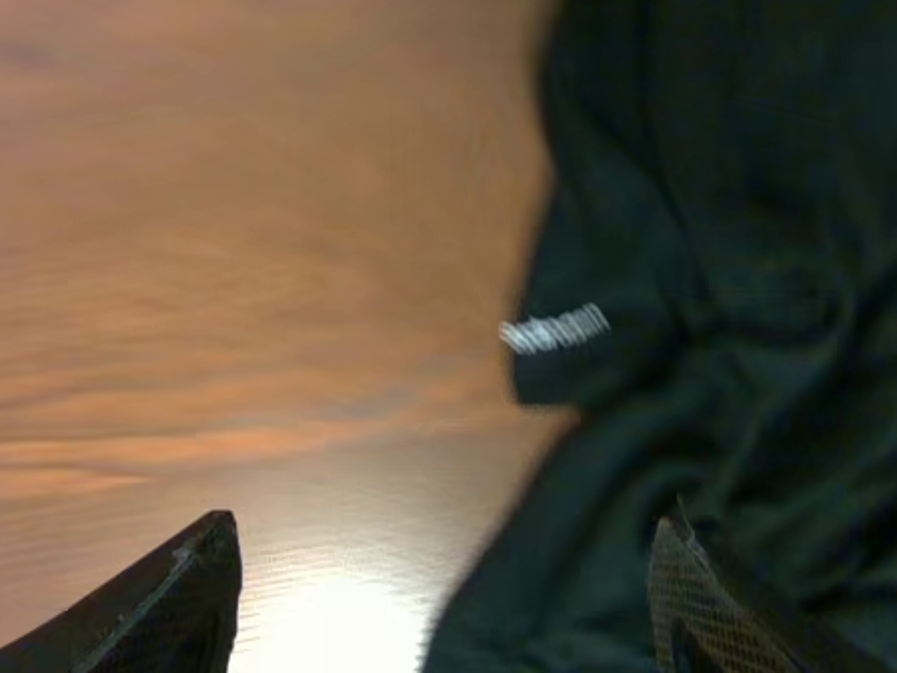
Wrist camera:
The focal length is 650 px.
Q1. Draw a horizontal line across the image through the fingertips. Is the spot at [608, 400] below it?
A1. no

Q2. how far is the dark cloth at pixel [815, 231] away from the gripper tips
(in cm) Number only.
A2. 28.5

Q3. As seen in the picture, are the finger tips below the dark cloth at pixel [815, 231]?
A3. yes

